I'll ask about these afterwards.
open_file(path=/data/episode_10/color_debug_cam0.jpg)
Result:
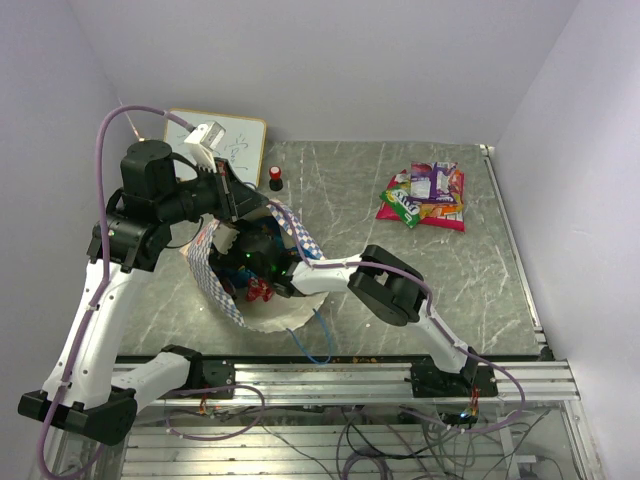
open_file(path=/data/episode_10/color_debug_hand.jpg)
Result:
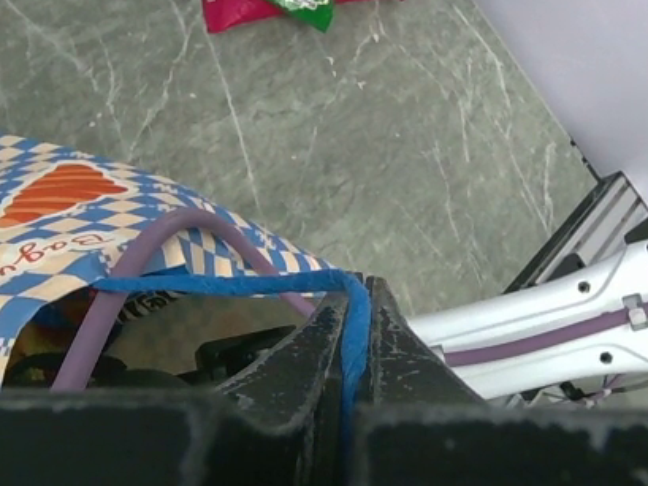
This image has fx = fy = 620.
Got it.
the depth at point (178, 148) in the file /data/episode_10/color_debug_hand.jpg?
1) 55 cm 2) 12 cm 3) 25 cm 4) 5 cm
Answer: 1) 55 cm
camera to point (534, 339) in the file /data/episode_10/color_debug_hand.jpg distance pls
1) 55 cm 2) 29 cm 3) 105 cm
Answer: 2) 29 cm
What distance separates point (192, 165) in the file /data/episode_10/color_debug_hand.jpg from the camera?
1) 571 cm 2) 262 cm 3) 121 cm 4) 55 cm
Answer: 4) 55 cm
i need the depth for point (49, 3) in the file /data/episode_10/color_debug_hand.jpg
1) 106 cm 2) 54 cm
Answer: 2) 54 cm
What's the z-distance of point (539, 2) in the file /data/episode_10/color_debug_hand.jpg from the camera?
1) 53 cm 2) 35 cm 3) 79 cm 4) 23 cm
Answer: 3) 79 cm
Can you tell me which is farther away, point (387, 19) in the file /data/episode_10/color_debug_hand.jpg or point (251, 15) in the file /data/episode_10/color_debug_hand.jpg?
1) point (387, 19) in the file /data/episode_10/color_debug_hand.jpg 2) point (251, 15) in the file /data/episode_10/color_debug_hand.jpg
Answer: 1) point (387, 19) in the file /data/episode_10/color_debug_hand.jpg
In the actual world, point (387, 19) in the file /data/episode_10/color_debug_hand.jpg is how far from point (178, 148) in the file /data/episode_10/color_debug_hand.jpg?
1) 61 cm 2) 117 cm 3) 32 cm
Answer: 3) 32 cm
